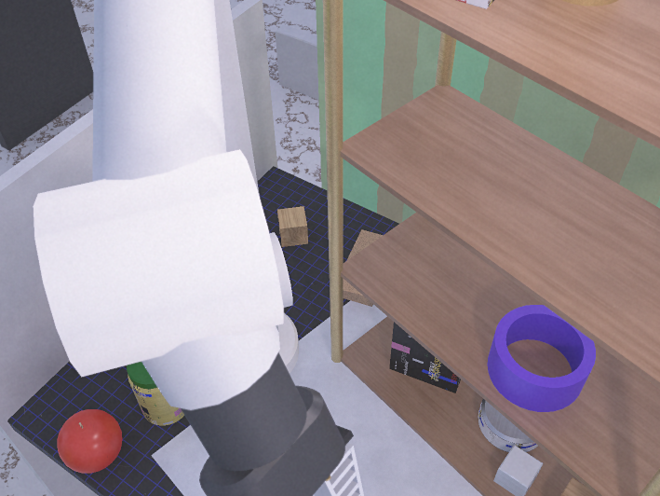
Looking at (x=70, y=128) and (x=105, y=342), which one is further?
(x=70, y=128)

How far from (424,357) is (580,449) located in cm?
25.9

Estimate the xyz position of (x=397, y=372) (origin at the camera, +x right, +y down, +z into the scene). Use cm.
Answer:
(9.1, 16.9, 96.8)

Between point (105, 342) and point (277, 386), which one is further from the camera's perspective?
point (277, 386)

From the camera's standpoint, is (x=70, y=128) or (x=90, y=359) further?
(x=70, y=128)

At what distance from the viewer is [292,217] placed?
1115 millimetres

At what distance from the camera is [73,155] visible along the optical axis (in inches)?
33.04

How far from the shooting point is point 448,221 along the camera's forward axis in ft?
2.083

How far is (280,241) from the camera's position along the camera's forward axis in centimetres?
113.9

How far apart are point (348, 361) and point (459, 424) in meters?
0.170

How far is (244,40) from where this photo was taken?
1.032 meters

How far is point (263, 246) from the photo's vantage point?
33.0 cm

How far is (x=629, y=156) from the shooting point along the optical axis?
3.420 ft

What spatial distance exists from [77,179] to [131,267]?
59.4cm

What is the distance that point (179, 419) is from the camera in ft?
3.040

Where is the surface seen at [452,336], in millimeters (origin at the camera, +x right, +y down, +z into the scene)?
(135, 96, 780)

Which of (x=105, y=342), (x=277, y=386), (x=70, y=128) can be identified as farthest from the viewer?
(x=70, y=128)

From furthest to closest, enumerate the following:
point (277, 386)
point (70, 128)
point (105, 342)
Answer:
1. point (70, 128)
2. point (277, 386)
3. point (105, 342)

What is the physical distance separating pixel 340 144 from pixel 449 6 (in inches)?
8.09

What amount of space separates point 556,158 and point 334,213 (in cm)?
23.1

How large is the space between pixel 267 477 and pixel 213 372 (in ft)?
0.268

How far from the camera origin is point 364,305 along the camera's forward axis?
105.2 cm

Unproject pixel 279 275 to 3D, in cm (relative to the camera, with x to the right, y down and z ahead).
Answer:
(-5.9, 3.2, 83.7)
